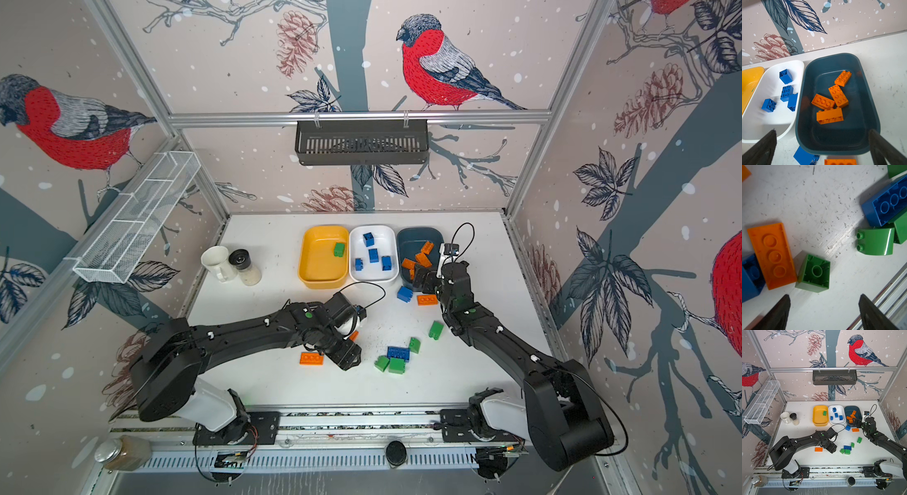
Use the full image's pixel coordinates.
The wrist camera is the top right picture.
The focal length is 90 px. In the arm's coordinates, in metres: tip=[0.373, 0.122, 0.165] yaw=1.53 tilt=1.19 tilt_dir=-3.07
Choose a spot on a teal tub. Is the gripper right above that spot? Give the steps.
Teal tub: at (834, 135)
Where the gripper would land: (840, 150)
Error right in the image ≈ -0.011 m
Error up in the image ≈ 0.029 m
Image right, in the arm's axes = (cos(yaw), sin(yaw)) = (cos(1.53), sin(1.53)) = (0.041, 0.999)
Image up, in the arm's axes = (-sin(yaw), cos(yaw)) = (-0.999, 0.041)
Move = error right · image right + error up · image up = -0.011 · (0.041, 0.999) + 0.029 · (-0.999, 0.041) = (-0.029, -0.010) m
Target = tip + move = (0.373, 0.122) + (-0.029, -0.010) = (0.344, 0.112) m
Length of the move = √((-0.029)² + (-0.010)²) = 0.031 m
Lined up (within 0.02 m)? 0.031 ≥ 0.02, so no
